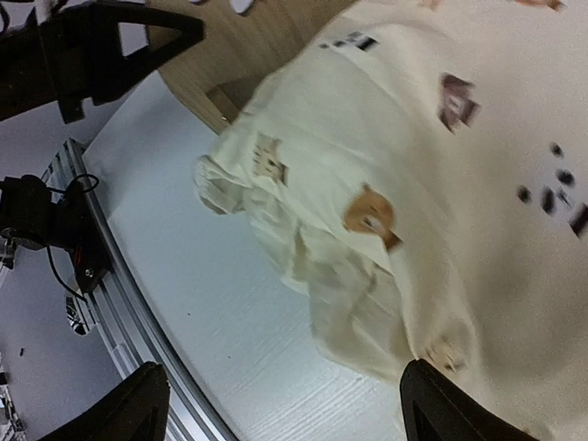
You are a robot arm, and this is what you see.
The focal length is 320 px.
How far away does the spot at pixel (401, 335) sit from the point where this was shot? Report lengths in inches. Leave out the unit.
5.2
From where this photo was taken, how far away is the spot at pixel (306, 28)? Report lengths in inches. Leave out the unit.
9.4
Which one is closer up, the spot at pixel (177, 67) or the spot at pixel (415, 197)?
spot at pixel (415, 197)
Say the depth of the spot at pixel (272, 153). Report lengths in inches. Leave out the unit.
6.1
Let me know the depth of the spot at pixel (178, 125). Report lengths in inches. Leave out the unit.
16.6
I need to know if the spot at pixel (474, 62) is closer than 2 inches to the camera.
nope
